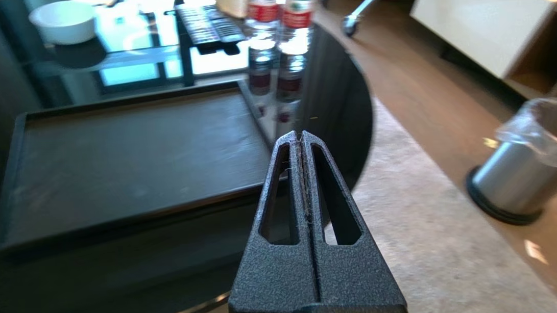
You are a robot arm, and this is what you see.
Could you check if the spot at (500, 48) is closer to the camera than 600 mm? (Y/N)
N.
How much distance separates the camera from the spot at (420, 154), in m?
Approx. 1.178 m.
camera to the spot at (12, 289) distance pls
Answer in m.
Approx. 0.342 m.
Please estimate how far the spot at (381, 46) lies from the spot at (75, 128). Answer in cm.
Approx. 156.4 cm.
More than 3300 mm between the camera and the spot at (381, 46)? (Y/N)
N.
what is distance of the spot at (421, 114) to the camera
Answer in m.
Approx. 1.353 m.
